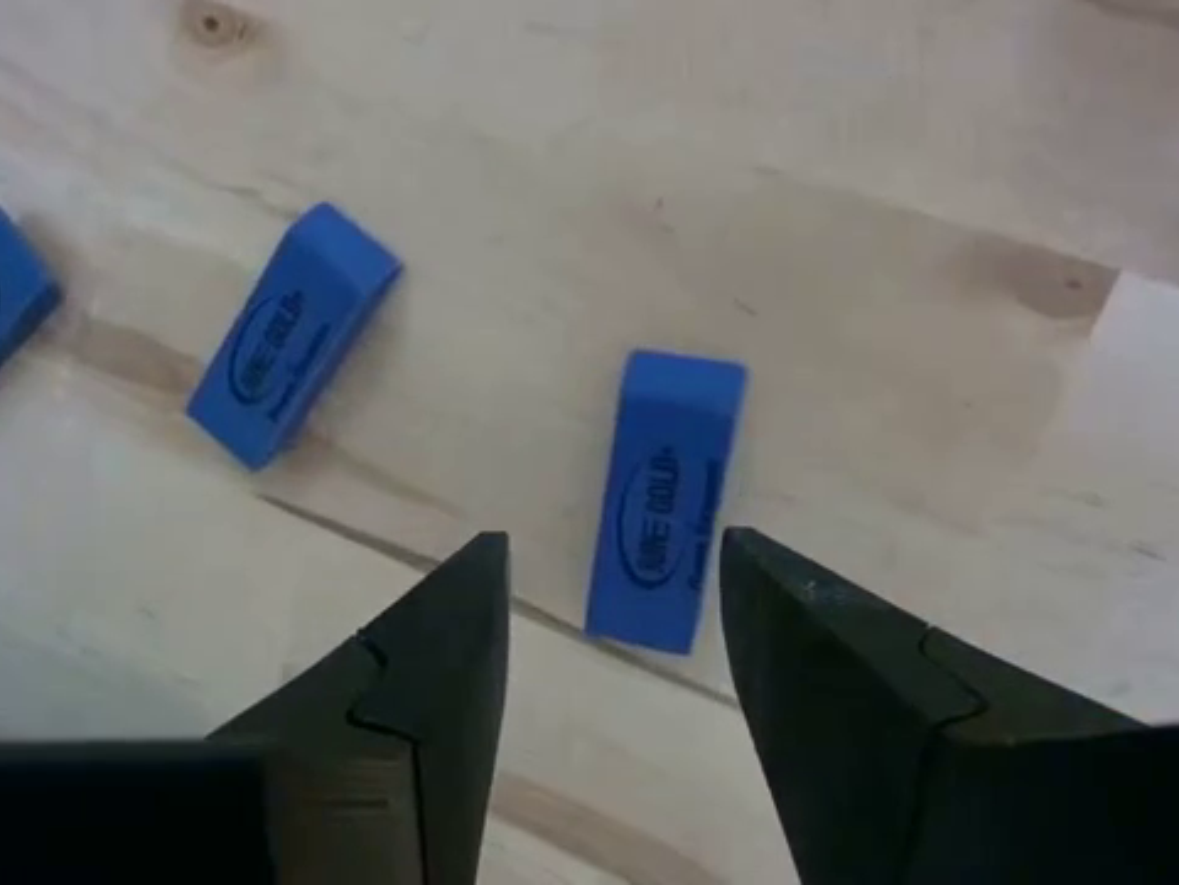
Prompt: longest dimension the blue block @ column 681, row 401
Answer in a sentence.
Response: Measured along its longest side, the blue block @ column 681, row 401 is about 49 mm.

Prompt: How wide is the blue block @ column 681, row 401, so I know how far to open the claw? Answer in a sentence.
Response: The estimated width of the blue block @ column 681, row 401 is 18 mm.

